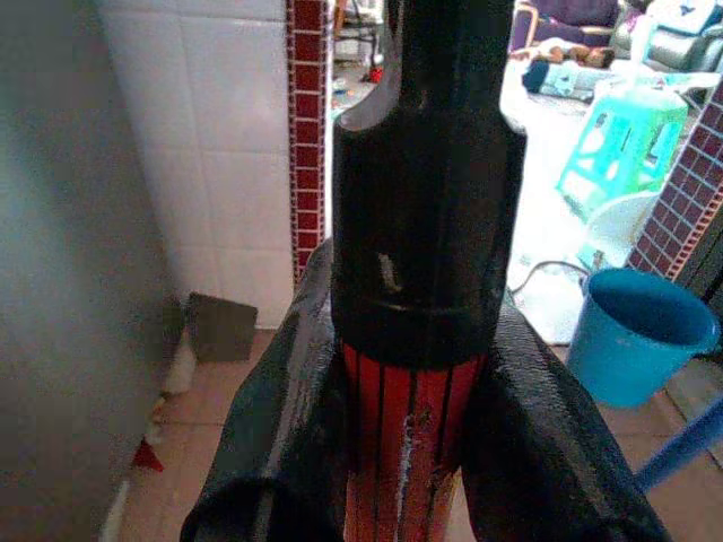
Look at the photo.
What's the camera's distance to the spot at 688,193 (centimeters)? Approx. 108.1 cm.
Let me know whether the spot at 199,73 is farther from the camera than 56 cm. Yes.
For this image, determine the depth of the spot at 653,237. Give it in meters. Approx. 1.188 m.
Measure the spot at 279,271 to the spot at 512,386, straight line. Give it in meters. Approx. 1.028 m.
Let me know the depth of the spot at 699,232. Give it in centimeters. Approx. 105.8 cm.
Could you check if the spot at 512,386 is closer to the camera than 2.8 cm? No.
